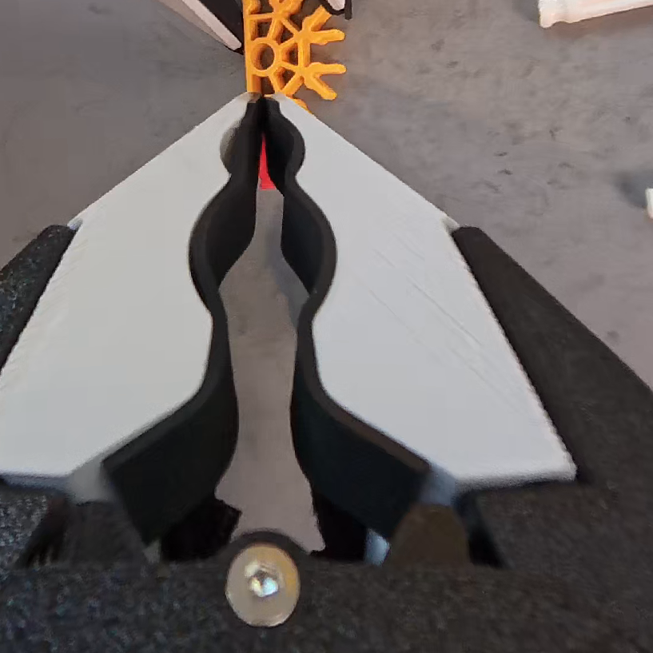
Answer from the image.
Seen from the camera, the point at (68, 45) lies at a depth of 16 cm.
In this image, the depth of the point at (220, 206) is roughly 10 cm.
The vector from the point at (549, 379) to the point at (246, 376) has a length of 11 cm.
The camera depth at the point at (246, 376) is 18 cm.
When the point at (294, 311) and the point at (549, 379) are compared by distance to the camera, the closer is the point at (549, 379).
